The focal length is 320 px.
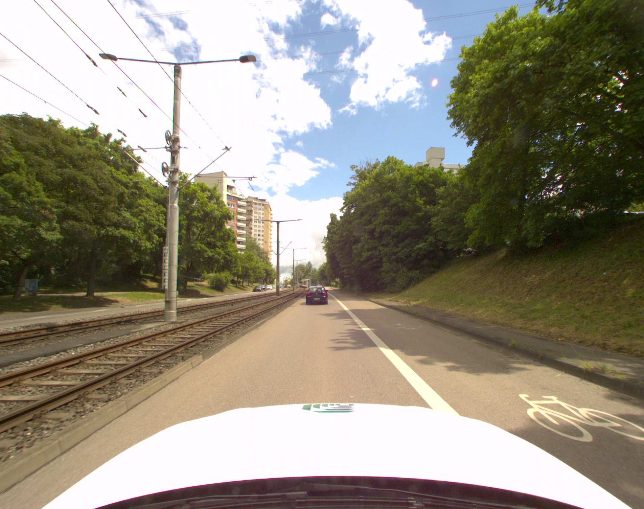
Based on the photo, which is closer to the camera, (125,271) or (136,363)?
(136,363)

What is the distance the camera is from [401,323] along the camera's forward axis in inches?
477

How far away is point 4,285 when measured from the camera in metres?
27.1

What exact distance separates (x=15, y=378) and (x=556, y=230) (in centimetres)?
2091

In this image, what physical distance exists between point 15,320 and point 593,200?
95.7ft

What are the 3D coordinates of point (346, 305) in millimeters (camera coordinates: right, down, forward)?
(1784, 3761, 23359)

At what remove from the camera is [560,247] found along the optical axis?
16.2m

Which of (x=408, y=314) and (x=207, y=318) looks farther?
(x=408, y=314)

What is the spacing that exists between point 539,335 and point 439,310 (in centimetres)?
789

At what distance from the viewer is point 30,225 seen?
15150 mm

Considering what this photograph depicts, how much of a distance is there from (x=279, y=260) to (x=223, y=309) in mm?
24414

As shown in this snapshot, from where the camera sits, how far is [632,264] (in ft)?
33.0

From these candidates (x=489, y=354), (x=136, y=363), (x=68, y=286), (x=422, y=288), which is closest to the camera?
(x=136, y=363)

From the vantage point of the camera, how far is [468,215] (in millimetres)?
19906

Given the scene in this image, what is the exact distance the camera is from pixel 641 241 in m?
11.2

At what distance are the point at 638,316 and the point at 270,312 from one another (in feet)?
47.9

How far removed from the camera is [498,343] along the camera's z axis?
7.36 meters

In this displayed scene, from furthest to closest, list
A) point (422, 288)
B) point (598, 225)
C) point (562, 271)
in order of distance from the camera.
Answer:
1. point (422, 288)
2. point (598, 225)
3. point (562, 271)

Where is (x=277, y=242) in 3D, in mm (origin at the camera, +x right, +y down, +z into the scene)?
(-5927, -1396, 43207)

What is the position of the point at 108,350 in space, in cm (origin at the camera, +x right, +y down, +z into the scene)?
(-487, 218, 713)

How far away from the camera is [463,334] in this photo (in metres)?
9.25

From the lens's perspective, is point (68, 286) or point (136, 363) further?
point (68, 286)

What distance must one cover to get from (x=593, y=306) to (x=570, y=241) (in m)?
8.57
